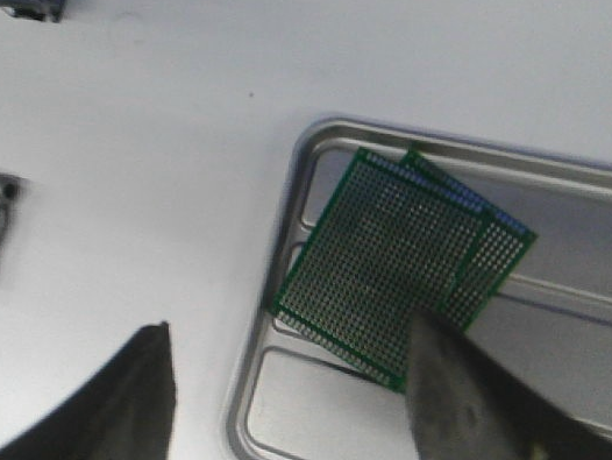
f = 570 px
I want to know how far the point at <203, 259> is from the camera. 241 mm or so.
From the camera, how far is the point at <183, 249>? Maybe 243 mm.
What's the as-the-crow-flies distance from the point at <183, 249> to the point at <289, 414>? Close to 80 mm.
